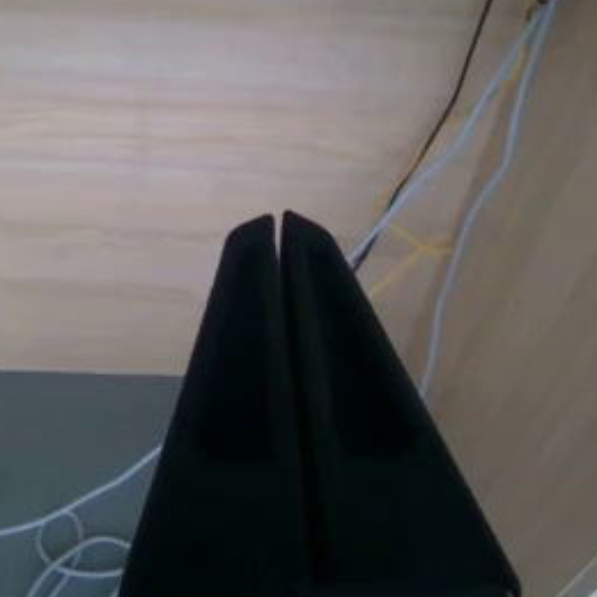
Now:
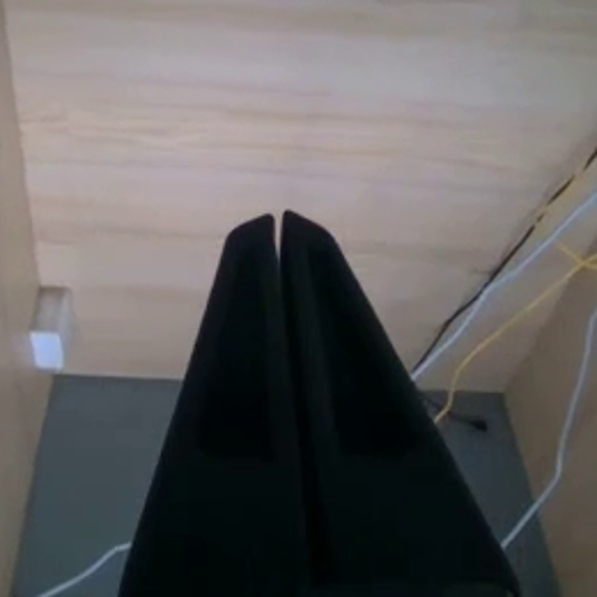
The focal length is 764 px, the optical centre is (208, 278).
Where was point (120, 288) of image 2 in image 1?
out of view
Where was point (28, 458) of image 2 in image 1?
out of view
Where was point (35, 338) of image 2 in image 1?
out of view
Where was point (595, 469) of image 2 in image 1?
[452, 455]
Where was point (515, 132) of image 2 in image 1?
[352, 117]
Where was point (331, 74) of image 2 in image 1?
[156, 62]
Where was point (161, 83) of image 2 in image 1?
out of view
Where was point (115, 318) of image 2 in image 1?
out of view
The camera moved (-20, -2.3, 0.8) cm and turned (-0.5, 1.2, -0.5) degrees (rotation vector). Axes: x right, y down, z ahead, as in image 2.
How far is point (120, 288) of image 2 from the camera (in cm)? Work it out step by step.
Same point in image 1: out of view, so can't triangulate
Depth ~ 102.7 cm
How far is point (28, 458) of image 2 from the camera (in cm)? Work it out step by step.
Same point in image 1: out of view, so can't triangulate
Depth ~ 100.3 cm
